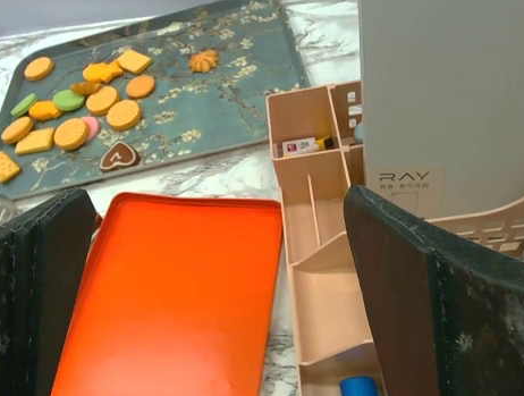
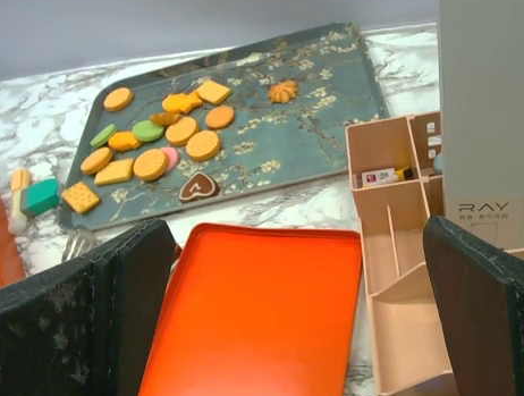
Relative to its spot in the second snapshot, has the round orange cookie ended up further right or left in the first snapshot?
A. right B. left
B. left
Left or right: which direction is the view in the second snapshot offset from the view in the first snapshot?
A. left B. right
A. left
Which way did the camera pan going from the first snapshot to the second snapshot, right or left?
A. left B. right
A. left
